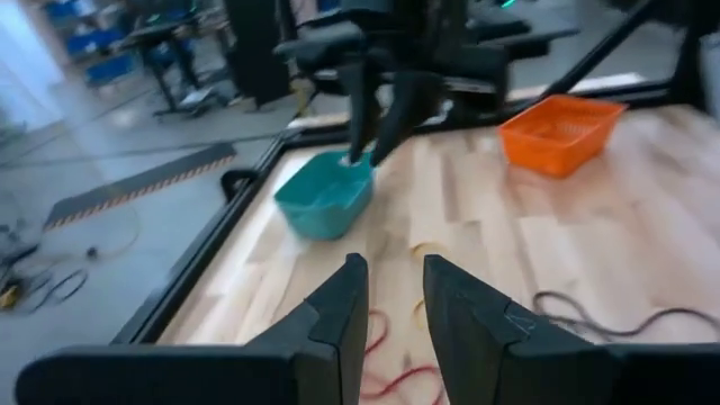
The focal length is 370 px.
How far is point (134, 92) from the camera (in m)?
5.461
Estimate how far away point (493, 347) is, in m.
0.062
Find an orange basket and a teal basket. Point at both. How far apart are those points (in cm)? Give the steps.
Orange basket: at (558, 118), depth ≈ 60.0 cm
Teal basket: at (341, 183), depth ≈ 59.7 cm
Difference across the image ≈ 37.5 cm
Depth difference = 60.0 - 59.7 = 0.3 cm
Straight-line distance = √(difference across the image² + depth difference²) = √(37.5² + 0.3²) = 37.5 cm
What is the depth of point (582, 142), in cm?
48.3
